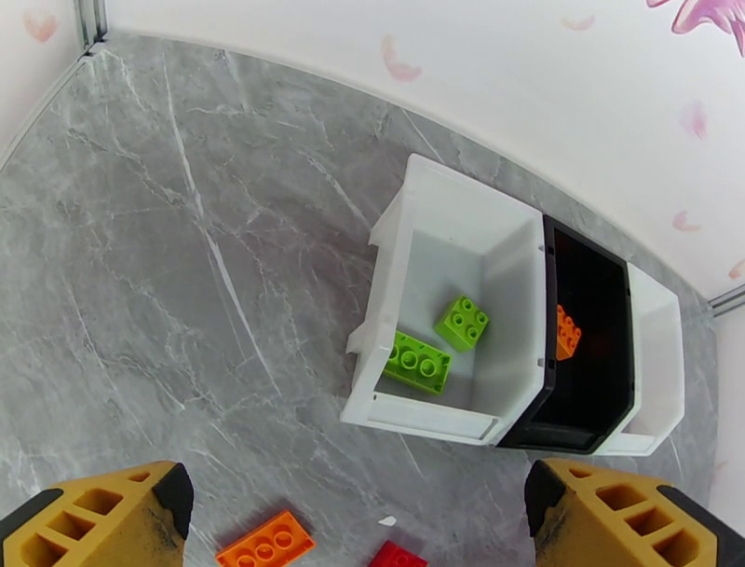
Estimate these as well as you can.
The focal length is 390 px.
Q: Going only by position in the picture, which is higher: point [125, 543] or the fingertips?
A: In the picture, the fingertips appear higher than point [125, 543].
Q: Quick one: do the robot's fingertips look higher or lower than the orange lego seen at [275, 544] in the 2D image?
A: The robot's fingertips are higher in the 2D image.
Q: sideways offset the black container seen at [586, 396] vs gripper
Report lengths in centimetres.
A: To line the gripper up with the black container seen at [586, 396], it needs to move 21.0 cm to the right.
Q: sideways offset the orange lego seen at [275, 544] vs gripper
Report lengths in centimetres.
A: To line the gripper up with the orange lego seen at [275, 544], it needs to move 5.9 cm to the left.
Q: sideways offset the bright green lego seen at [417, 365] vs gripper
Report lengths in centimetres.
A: To line the gripper up with the bright green lego seen at [417, 365], it needs to move 4.0 cm to the right.
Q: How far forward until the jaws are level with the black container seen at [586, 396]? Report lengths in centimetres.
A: Ignoring sideways offset, the black container seen at [586, 396] is ahead of the fingertips along the tool axis by 17.5 cm.
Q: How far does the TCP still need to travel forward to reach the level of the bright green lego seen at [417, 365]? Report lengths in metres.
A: Moving straight along its axis, the tool tip reaches the level of the bright green lego seen at [417, 365] after 0.172 m.
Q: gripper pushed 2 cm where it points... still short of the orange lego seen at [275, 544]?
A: Yes.
